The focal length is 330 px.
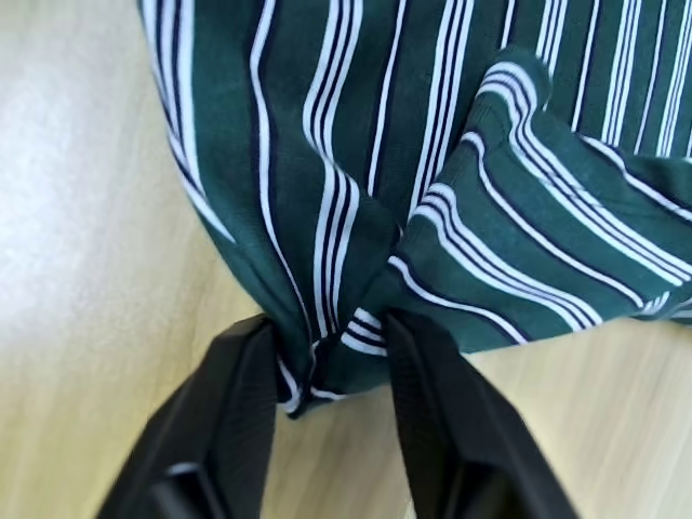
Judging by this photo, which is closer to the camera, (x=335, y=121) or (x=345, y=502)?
(x=335, y=121)

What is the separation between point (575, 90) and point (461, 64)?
0.045 m

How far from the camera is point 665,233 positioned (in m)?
0.120

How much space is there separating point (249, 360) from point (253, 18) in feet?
0.249

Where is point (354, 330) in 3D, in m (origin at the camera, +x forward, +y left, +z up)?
(0.096, -0.003, -0.014)

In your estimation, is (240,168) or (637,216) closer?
(240,168)

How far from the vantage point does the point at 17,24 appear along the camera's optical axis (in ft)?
0.210

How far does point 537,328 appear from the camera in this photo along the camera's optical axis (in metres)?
0.113

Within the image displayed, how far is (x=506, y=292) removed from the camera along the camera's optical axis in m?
0.107

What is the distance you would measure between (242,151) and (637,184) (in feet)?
0.437

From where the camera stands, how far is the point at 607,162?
0.363ft

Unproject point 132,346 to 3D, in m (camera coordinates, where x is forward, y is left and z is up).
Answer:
(0.084, 0.054, -0.017)

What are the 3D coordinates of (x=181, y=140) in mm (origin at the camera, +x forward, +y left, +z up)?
(76, 38, 33)

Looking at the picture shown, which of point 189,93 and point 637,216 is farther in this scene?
point 637,216

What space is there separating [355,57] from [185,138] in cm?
4.7

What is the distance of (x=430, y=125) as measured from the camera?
0.095 m

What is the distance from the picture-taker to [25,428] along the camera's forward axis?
0.079 meters

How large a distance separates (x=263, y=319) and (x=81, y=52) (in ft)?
0.234

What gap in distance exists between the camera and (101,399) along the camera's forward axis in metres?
0.084

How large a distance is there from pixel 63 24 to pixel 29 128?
23mm

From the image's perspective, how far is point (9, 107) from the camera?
6.7 cm
